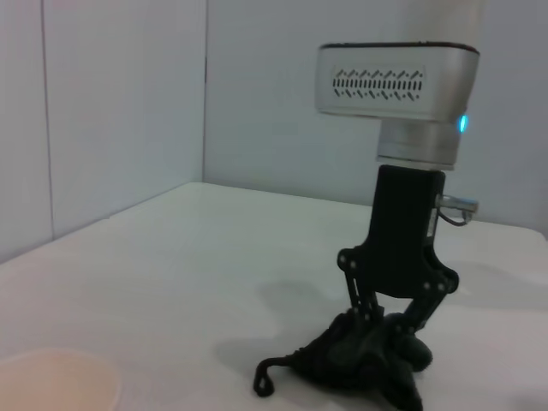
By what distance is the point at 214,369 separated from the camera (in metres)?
0.401

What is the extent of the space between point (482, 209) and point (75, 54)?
0.644 m

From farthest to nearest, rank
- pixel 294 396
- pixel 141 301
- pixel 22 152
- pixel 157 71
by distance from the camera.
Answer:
pixel 157 71 > pixel 22 152 > pixel 141 301 > pixel 294 396

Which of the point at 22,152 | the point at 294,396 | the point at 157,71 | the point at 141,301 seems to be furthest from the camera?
the point at 157,71

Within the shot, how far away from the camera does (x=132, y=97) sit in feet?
2.422

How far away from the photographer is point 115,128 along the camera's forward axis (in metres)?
0.713

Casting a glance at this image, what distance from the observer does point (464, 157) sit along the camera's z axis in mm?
840

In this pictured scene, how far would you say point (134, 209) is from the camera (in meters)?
0.776

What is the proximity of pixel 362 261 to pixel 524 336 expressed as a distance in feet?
0.714

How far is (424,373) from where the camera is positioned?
41.8cm

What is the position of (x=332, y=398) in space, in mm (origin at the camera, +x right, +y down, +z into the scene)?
(46, 137, 377)

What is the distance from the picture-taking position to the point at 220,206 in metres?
0.827

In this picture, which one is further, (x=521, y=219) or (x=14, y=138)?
(x=521, y=219)

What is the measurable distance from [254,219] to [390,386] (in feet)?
1.435

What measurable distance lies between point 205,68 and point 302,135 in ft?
0.700

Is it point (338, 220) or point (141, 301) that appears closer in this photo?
point (141, 301)

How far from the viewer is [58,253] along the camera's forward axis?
59.3 cm

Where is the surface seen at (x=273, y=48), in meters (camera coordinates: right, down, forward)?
(0.009, -0.273, 0.897)

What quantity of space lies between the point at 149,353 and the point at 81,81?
370 mm

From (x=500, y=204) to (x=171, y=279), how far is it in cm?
56.0

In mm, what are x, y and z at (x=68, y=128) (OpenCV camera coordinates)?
(-238, -94, 627)

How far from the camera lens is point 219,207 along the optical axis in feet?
2.693

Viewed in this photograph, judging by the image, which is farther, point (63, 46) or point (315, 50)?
point (315, 50)
